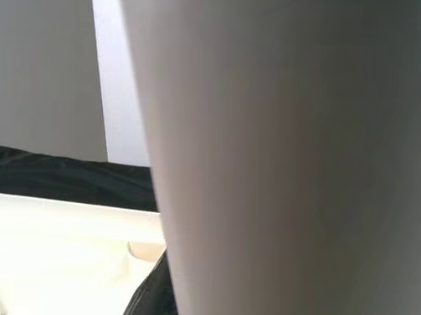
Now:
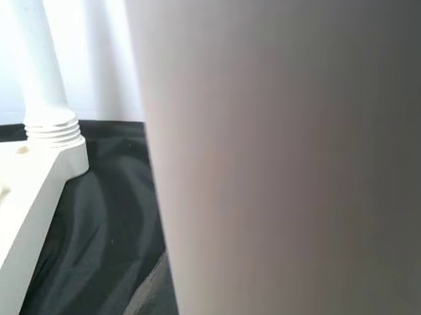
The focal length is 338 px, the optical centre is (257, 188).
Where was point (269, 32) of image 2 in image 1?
out of view
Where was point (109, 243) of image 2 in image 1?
out of view
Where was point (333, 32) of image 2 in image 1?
out of view
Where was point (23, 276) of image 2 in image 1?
out of view
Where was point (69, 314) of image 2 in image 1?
out of view
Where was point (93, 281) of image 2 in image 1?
out of view
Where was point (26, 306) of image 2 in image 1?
out of view
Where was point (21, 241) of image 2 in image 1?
out of view
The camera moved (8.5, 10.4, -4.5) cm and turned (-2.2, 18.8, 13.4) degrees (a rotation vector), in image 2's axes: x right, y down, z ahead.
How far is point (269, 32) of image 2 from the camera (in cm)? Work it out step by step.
Same point in image 1: out of view, so can't triangulate
Depth by eye ≈ 3.8 cm
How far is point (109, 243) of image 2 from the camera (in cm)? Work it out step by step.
Same point in image 1: out of view, so can't triangulate
Depth by eye ≈ 28.6 cm
